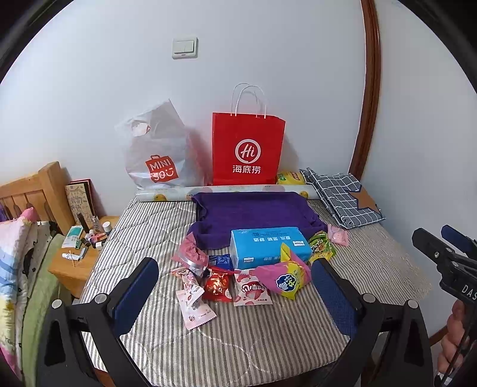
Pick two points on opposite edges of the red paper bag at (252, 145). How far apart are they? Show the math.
Physical size ≈ 23.1 cm
Edges: (212, 145), (282, 145)
Size in pixels = 282 − 212 = 70 px
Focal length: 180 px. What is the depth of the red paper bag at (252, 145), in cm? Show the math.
Depth = focal length × physical size / size in pixels = 180 × 23.1 / 70 = 59.4 cm
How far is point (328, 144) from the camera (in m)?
0.71
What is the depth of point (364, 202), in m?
0.59
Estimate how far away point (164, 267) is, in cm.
35.1
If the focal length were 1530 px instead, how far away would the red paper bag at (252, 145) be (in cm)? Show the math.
Depth = focal length × physical size / size in pixels = 1530 × 23.1 / 70 = 504.9 cm
